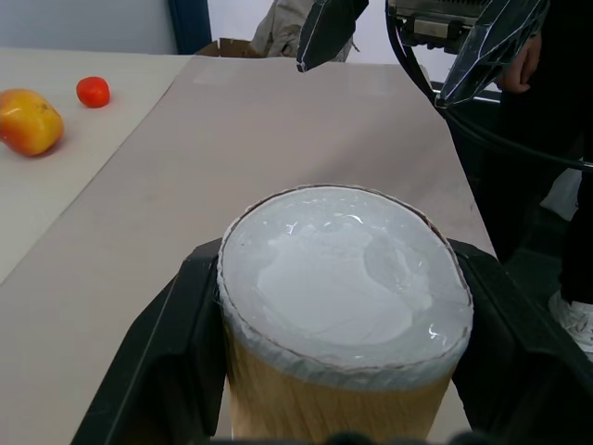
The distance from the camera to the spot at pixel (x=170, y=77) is 58.1 cm.
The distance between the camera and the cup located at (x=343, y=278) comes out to 6.8 cm.
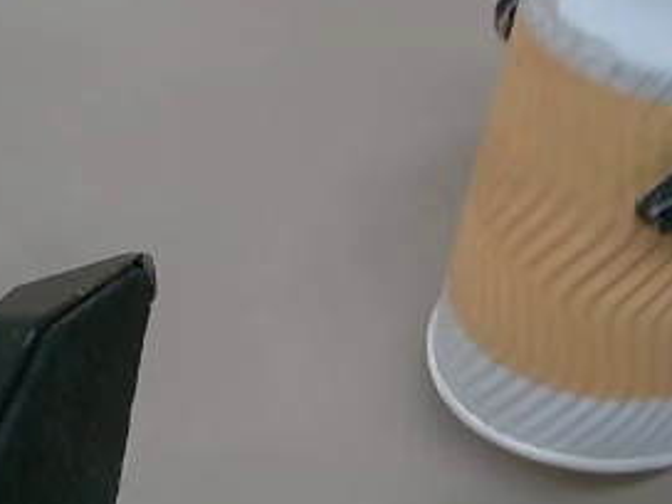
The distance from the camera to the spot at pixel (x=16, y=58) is 26.9 cm.
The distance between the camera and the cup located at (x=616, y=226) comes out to 15.3 cm.
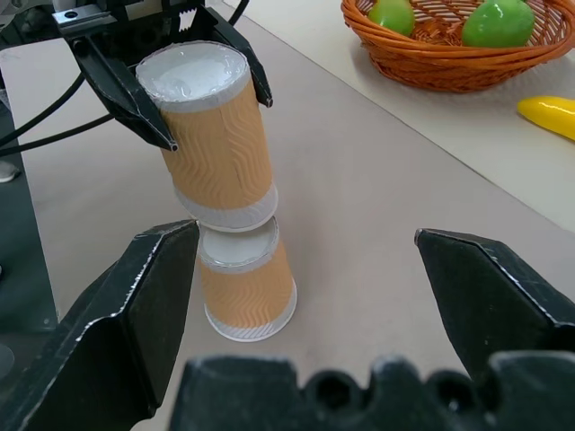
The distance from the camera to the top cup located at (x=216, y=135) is 15.9 cm.
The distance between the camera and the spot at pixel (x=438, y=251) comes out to 9.1 cm.
